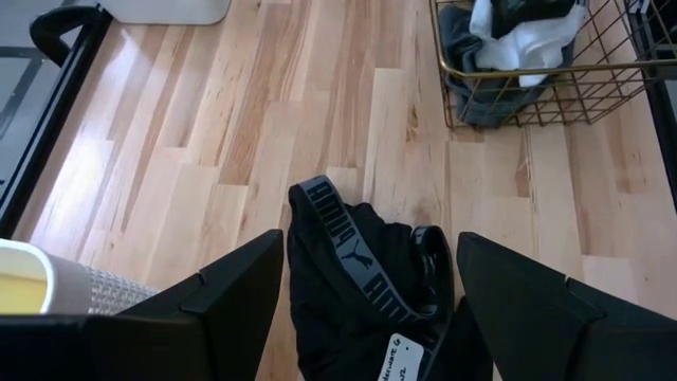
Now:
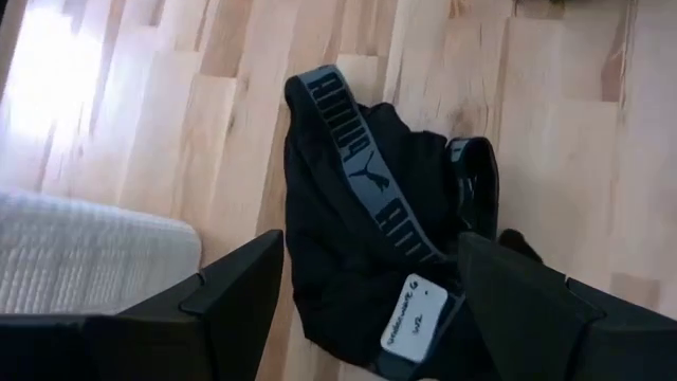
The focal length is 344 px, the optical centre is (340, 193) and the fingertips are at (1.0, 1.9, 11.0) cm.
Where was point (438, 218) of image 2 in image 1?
[410, 286]
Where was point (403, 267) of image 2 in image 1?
[387, 328]
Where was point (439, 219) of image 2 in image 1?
[411, 287]
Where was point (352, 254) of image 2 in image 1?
[347, 323]
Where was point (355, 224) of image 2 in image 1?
[348, 297]
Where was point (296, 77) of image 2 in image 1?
[298, 186]
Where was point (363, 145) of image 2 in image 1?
[350, 234]
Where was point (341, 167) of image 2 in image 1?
[334, 252]
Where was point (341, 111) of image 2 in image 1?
[332, 209]
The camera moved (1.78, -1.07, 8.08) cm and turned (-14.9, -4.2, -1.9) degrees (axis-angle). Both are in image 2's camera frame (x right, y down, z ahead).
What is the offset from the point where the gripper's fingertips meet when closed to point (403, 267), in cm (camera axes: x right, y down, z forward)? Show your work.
Same point in image 1: (387, 328)
Lens distortion: small
With the camera's turn undone = (387, 328) rotated by (14.9, 4.2, 1.9) degrees = (406, 235)
Parallax in y = 235 - 267 = -32 px
Pixels from centre = 235 - 193 = 42 px
Depth = (focal length × move down - pixels from centre × move ahead) / parallax = (344 × (-1.07) - 42 × 8.08) / (-32) = (-368.08 - 339.36) / (-32) = -707.44 / (-32) = 22.1 cm
Right of the camera = (x - centre x) × depth / focal length = (403 - 340) × 22.1 / 344 = 4.0 cm
Down from the camera = (y - centre y) × depth / focal length = (267 - 193) × 22.1 / 344 = 4.8 cm
From the fingertips = (right, down, depth) - fingertips = (4.0, 4.8, 22.1) - (1.0, 1.9, 11.0) = (3.0, 2.9, 11.1) cm
Would closing now pinch that exact spot? no
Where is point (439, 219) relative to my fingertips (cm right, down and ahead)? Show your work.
Same point in image 1: (411, 287)
Lens distortion: small
With the camera's turn undone = (411, 287) rotated by (14.9, 4.2, 1.9) degrees = (433, 199)
Parallax in y = 199 - 219 = -20 px
Pixels from centre = 199 - 193 = 6 px
Depth = (focal length × move down - pixels from centre × move ahead) / parallax = (344 × (-1.07) - 6 × 8.08) / (-20) = (-368.08 - 48.48) / (-20) = -416.56 / (-20) = 20.8 cm
Right of the camera = (x - centre x) × depth / focal length = (439 - 340) × 20.8 / 344 = 6.0 cm
Down from the camera = (y - centre y) × depth / focal length = (219 - 193) × 20.8 / 344 = 1.6 cm
From the fingertips = (right, down, depth) - fingertips = (6.0, 1.6, 20.8) - (1.0, 1.9, 11.0) = (5.0, -0.3, 9.8) cm
Would closing now pinch that exact spot? no
